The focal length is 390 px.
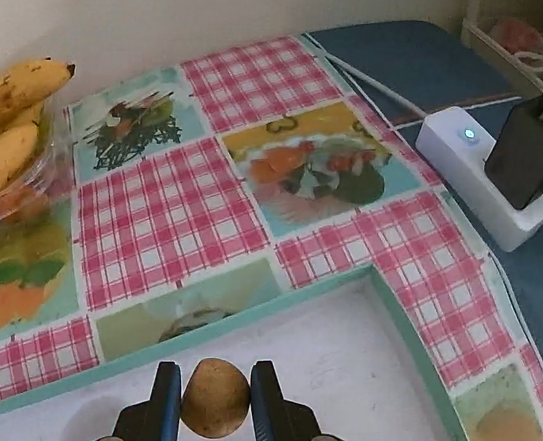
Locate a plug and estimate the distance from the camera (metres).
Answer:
(525, 157), 0.205 metres

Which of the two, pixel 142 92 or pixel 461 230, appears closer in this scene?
pixel 461 230

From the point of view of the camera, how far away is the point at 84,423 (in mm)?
184

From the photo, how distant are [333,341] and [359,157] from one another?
0.467 ft

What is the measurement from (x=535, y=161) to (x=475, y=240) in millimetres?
70

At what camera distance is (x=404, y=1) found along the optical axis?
1.363ft

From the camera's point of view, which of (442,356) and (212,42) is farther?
(212,42)

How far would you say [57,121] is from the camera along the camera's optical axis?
263 millimetres

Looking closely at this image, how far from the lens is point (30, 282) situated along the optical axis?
23.8 centimetres

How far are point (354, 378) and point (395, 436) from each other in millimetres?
41

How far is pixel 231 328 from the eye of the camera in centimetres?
19.8

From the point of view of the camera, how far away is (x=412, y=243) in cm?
24.0

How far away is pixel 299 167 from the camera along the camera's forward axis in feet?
0.931

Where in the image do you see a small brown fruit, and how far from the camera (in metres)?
(216, 405), 0.108 metres

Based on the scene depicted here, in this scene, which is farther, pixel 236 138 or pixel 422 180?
pixel 236 138

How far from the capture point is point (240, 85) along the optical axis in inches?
13.83

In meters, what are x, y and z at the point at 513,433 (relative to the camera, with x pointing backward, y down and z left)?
(-0.175, 0.118, -0.153)

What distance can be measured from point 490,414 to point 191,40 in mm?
412

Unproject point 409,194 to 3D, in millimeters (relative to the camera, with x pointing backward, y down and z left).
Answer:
(-260, -20, -97)
